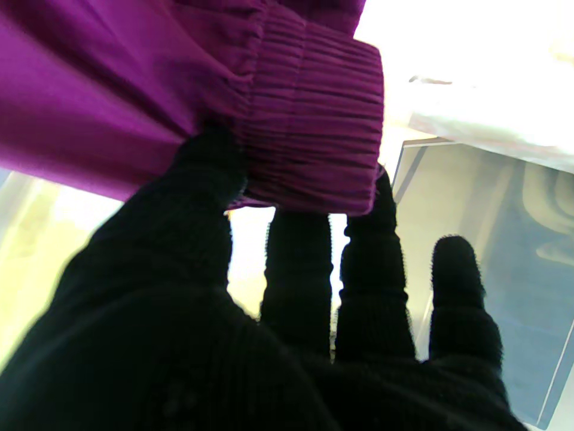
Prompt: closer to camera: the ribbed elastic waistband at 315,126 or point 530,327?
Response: I'd say the ribbed elastic waistband at 315,126.

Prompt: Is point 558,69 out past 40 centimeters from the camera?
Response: no

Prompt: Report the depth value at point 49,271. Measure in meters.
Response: 0.592 meters, roughly.

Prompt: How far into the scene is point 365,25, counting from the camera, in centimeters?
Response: About 24.5 centimeters.

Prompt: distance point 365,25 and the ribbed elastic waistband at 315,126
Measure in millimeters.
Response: Approximately 190 millimeters.

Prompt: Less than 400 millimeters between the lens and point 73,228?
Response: no

